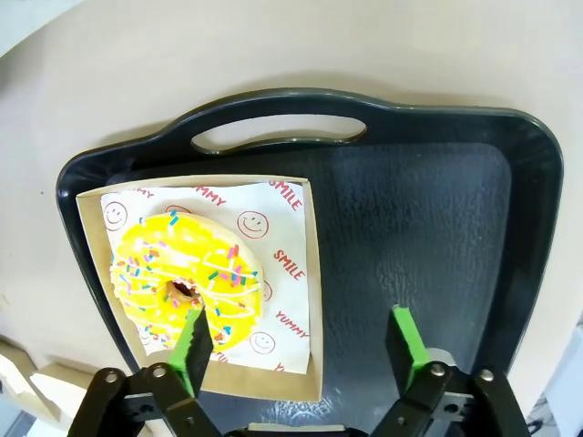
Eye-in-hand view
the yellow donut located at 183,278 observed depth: 16cm.
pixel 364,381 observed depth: 23cm.
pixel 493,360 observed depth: 19cm.
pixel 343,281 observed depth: 19cm.
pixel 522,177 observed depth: 15cm.
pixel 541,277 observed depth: 15cm.
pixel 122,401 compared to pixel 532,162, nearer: Pixel 122,401.
